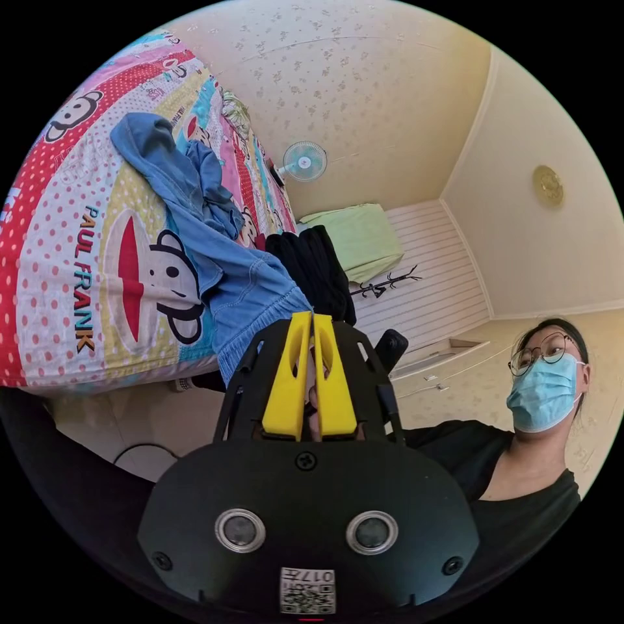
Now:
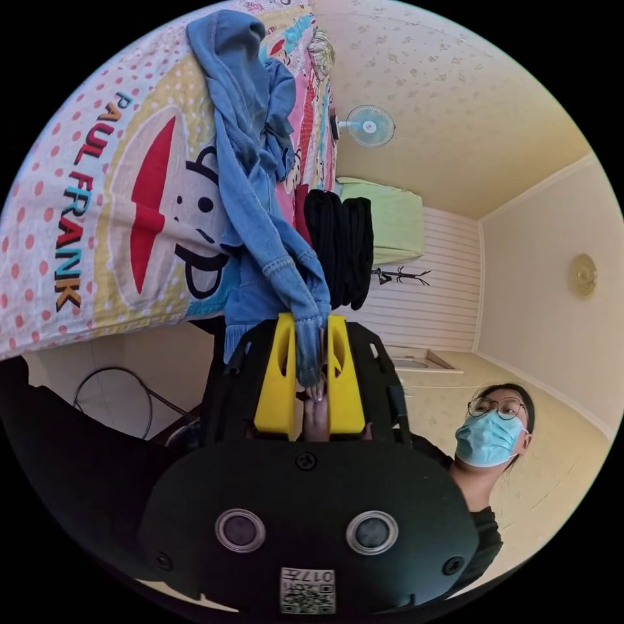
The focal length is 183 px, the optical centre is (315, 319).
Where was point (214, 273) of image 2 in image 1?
[194, 321]
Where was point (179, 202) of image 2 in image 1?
[152, 274]
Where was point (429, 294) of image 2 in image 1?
[427, 287]
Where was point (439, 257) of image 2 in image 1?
[419, 248]
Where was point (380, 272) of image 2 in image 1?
[372, 286]
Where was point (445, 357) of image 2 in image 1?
[468, 337]
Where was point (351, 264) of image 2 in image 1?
[326, 284]
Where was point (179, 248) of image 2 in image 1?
[159, 306]
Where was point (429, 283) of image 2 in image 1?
[422, 276]
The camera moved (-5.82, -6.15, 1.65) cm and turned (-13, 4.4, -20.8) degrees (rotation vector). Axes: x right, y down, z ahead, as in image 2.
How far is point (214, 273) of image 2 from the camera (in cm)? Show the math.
Match in image 1: (194, 321)
Lens distortion: too large to triangulate
Estimated depth ≈ 20.2 cm
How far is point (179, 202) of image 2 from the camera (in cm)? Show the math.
Match in image 1: (152, 274)
Lens distortion: too large to triangulate
Estimated depth ≈ 12.0 cm
